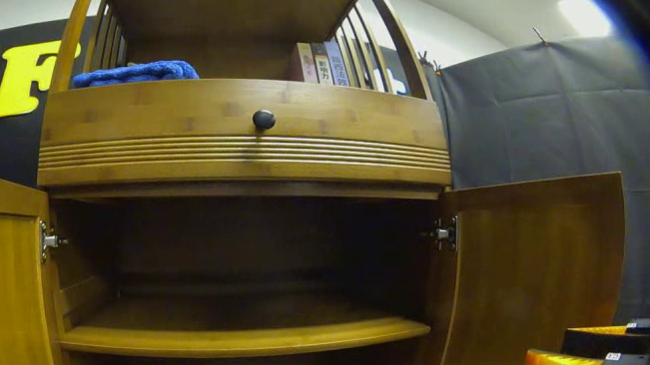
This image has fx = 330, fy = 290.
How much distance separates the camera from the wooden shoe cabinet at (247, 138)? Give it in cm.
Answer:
The camera is 37.7 cm from the wooden shoe cabinet at (247, 138).
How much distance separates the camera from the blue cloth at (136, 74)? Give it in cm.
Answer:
The camera is 39.5 cm from the blue cloth at (136, 74).
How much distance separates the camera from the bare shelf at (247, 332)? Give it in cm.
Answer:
The camera is 40.4 cm from the bare shelf at (247, 332).
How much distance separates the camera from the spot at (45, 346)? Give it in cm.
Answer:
The camera is 21.5 cm from the spot at (45, 346).
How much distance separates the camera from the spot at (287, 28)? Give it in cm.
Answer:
The camera is 81.7 cm from the spot at (287, 28).
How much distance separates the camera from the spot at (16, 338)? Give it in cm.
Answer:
The camera is 16.3 cm from the spot at (16, 338).
